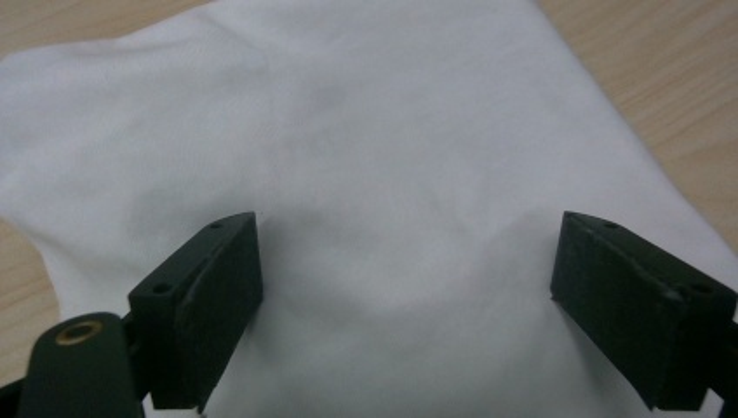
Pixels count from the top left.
<question>How far is the spot at pixel (213,107) from me, looking through this camera? [cm] Digits only.</question>
<answer>11.6</answer>
<question>How far does the camera sit from the spot at pixel (357,237)? [cm] Digits only.</question>
<answer>10.7</answer>
<question>What is the distance between the camera and the spot at pixel (599,176)? [cm] Digits only.</question>
<answer>10.9</answer>
<question>How far does the spot at pixel (627,276) lie from the point of view of this shot? [cm] Digits only.</question>
<answer>6.8</answer>
<question>How far is the spot at pixel (329,242) from me, looking through this camera? [cm] Digits only.</question>
<answer>10.4</answer>
<question>Give me the range from the camera to the spot at pixel (679,201). [cm] Digits only.</question>
<answer>10.4</answer>
<question>Give me the depth of the spot at pixel (119,173). [cm] Digits only.</question>
<answer>10.7</answer>
